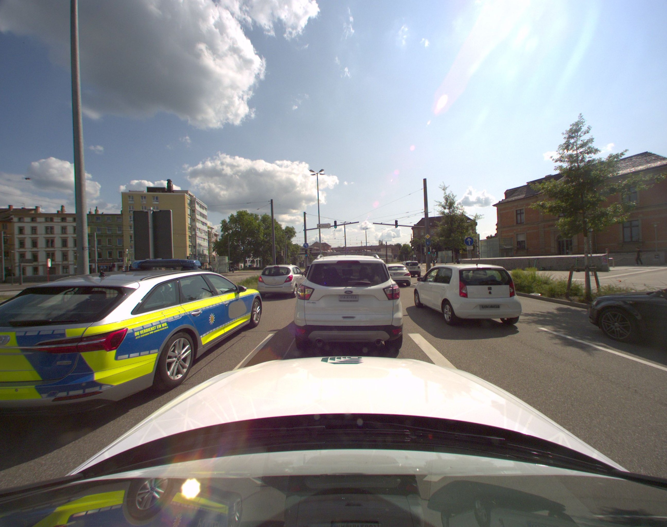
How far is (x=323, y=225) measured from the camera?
91.8ft

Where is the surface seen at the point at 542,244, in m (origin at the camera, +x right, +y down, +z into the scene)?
(31.56, -2.76, 38.65)

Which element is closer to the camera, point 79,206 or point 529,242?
point 79,206

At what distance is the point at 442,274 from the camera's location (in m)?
6.84

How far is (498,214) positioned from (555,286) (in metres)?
42.4

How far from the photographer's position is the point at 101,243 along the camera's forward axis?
219 ft

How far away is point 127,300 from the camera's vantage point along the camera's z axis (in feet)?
8.96

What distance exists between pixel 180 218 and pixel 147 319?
81.2 metres

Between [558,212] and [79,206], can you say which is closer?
[79,206]

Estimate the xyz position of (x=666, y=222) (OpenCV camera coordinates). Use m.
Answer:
(37.10, -4.34, 28.18)

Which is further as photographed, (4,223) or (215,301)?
(4,223)

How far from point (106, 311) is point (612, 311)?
26.3 feet

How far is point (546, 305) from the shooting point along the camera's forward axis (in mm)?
8306

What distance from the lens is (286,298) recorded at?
11.0m

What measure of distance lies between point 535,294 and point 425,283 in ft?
19.3

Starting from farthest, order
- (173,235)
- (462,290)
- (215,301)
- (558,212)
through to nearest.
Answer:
(558,212), (173,235), (462,290), (215,301)

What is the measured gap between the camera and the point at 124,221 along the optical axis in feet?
223

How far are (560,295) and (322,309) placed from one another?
10.6 meters

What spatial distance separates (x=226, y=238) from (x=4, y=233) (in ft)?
167

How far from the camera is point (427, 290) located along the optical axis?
744 centimetres

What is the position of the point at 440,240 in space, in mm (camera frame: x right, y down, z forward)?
(8193, -1685, 19970)

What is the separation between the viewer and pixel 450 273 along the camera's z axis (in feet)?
20.6

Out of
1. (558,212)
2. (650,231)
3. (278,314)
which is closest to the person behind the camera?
(278,314)
